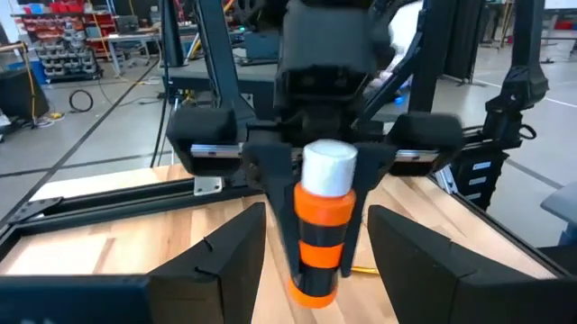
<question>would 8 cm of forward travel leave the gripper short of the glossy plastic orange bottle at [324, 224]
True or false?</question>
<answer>False</answer>
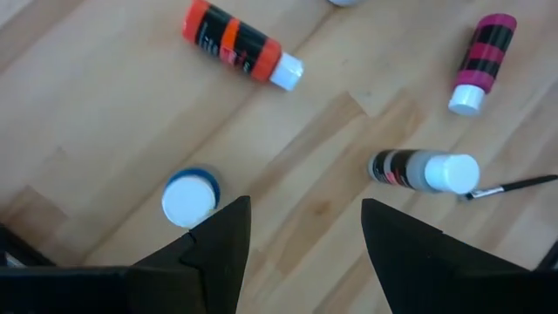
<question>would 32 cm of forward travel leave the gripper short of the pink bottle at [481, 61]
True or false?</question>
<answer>False</answer>
